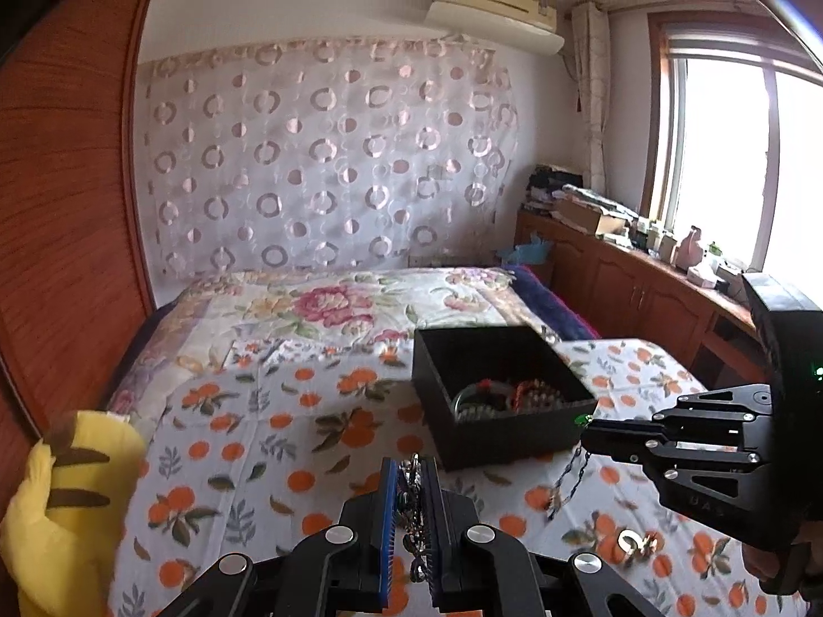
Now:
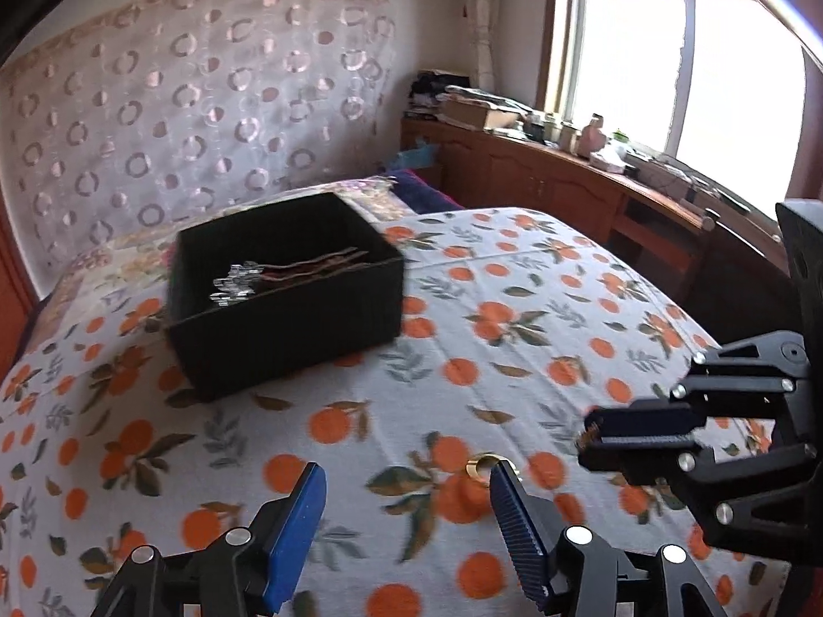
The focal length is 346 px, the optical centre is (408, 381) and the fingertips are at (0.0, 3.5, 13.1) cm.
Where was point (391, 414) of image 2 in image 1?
[572, 497]
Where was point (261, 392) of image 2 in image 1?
[490, 471]
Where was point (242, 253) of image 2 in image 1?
[463, 360]
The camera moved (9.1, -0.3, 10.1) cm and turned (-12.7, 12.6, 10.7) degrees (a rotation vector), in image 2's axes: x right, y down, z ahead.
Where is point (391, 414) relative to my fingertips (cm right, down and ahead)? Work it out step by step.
Match in image 1: (572, 497)
Lens distortion: too large to triangulate
Depth ≈ 17.3 cm
Right of the camera = (x - centre x) × depth / focal length = (391 - 408) × 17.3 / 346 = -0.9 cm
Down from the camera = (y - centre y) × depth / focal length = (414 - 381) × 17.3 / 346 = 1.6 cm
From the fingertips = (right, down, depth) - fingertips = (-0.9, 1.6, 17.3) - (0.0, 3.5, 13.1) = (-0.9, -1.9, 4.2) cm
Would the fingertips close on that exact spot? no
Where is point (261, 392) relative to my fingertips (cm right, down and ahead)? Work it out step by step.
Match in image 1: (490, 471)
Lens distortion: too large to triangulate
Depth ≈ 17.6 cm
Right of the camera ≈ -8.0 cm
Down from the camera ≈ 0.6 cm
From the fingertips = (right, down, depth) - fingertips = (-8.0, 0.6, 17.6) - (0.0, 3.5, 13.1) = (-8.0, -2.9, 4.5) cm
Would the fingertips close on that exact spot? no
